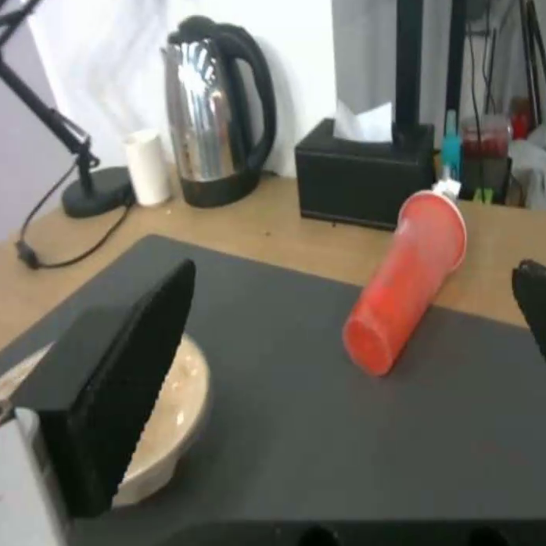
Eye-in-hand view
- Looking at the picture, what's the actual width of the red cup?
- 0.068 meters
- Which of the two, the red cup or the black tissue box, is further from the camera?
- the black tissue box
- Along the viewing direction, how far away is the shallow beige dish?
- 0.321 meters
